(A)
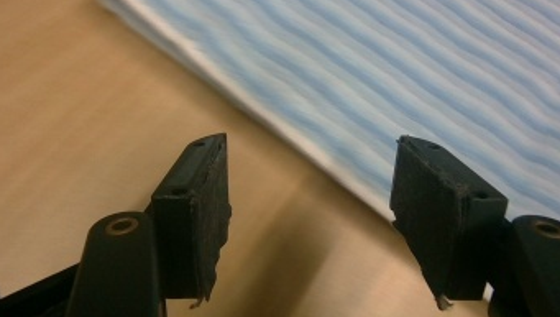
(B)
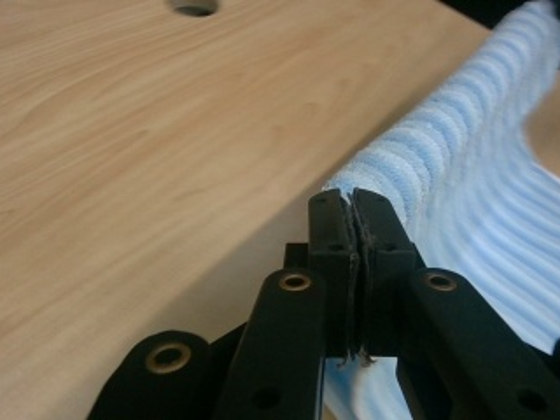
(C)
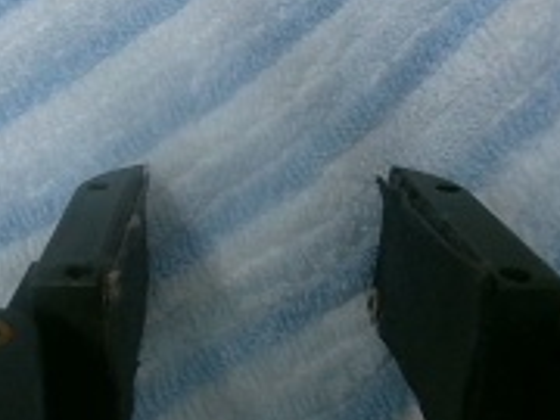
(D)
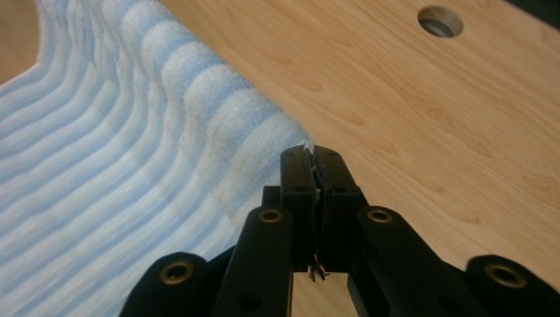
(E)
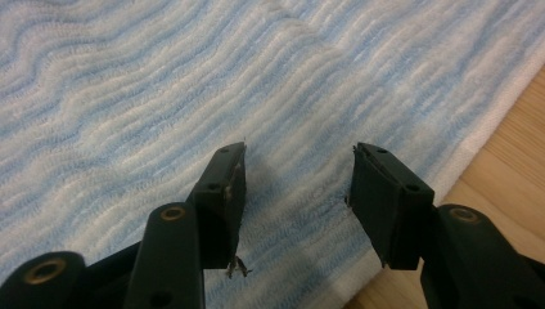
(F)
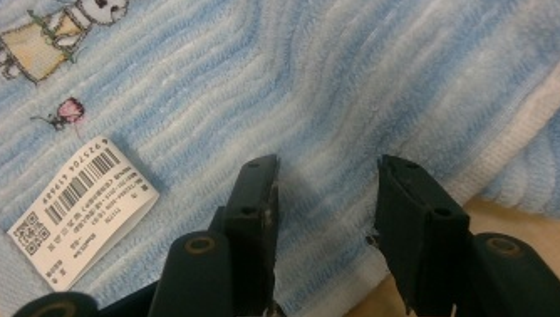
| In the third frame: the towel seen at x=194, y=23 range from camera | 5.0 inches. |
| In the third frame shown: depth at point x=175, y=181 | 4.3 inches. |
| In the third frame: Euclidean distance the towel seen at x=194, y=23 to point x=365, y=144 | 1.6 inches. |
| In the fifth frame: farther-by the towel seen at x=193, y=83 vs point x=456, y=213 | 2.6 inches. |
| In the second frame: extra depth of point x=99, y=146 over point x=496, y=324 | 7.9 inches. |
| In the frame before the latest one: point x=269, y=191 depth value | 3.8 inches. |
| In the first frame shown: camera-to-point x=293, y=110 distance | 6.1 inches. |
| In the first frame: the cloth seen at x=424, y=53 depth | 7.1 inches. |
